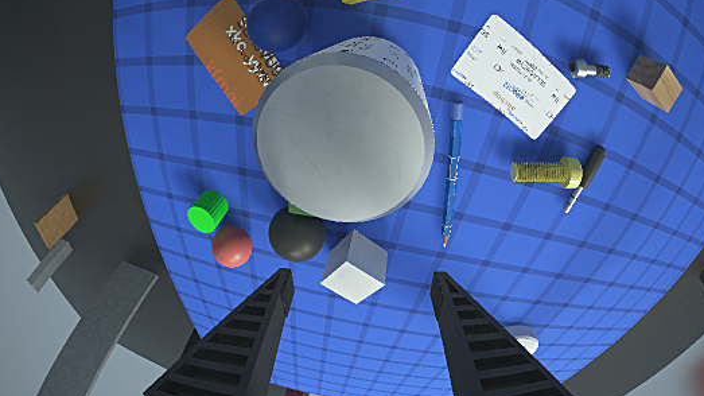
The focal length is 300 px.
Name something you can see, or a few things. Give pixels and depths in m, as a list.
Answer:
- card (513, 77): 0.178 m
- pencil (452, 167): 0.218 m
- bolt (548, 171): 0.194 m
- cube (356, 267): 0.246 m
- can (346, 131): 0.108 m
- ball (296, 236): 0.232 m

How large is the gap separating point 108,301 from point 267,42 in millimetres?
2353

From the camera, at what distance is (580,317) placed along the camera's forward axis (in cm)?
30.9

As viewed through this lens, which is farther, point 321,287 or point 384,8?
point 321,287

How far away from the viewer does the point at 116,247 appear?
180.3 centimetres

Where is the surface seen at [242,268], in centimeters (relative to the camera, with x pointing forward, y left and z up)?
(34.0, 13.2, -8.4)

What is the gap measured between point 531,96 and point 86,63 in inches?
71.23

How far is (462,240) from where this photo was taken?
266 mm

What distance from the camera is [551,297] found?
29.3 cm

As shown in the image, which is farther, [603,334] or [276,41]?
[603,334]

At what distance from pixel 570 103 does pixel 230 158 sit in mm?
285

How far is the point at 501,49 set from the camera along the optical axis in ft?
0.556

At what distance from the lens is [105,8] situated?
84.8 centimetres

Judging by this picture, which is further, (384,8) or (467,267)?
(467,267)

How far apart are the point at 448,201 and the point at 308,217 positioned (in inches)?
4.50

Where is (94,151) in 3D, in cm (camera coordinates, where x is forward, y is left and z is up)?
(131.1, 152.1, 29.5)

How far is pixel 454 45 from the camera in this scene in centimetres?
17.6

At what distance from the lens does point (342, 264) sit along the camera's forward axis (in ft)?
0.808
